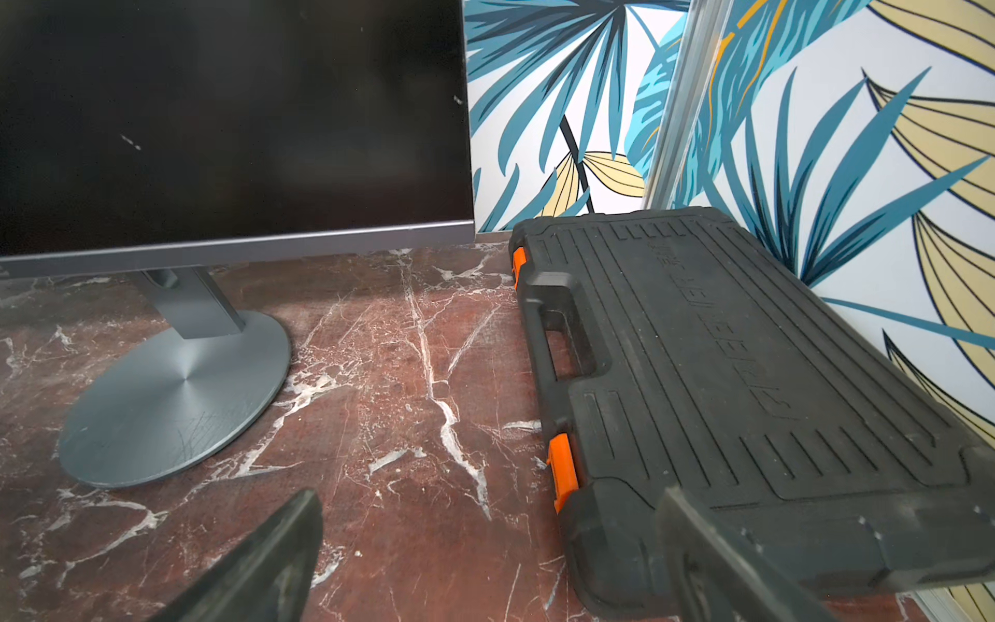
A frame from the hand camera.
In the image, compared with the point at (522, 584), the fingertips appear higher.
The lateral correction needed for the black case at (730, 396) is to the right.
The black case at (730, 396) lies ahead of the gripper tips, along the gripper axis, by 14 cm.
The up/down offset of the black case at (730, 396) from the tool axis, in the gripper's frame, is 8 cm down.
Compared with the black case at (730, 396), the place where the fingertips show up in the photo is lower.
